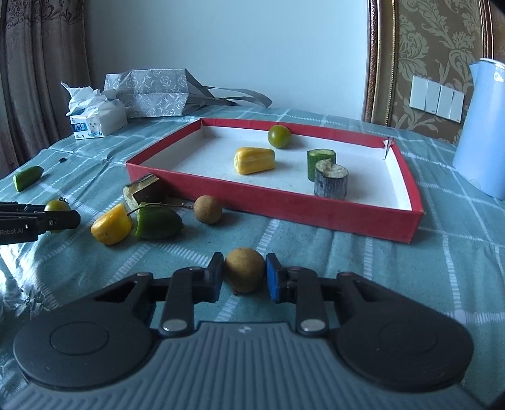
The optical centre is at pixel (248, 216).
Q: where is the short cucumber stub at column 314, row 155 relative to the camera? answer as x, y, z in centimetres, using x right, y down, z forward.
A: (7.7, -4.8, 24.3)
Q: Please state where the yellow chunk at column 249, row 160 is relative to the camera as three numbers (x, y, z) in centimetres, using axes x right, y down, z forward.
A: (0.7, -4.7, 26.8)
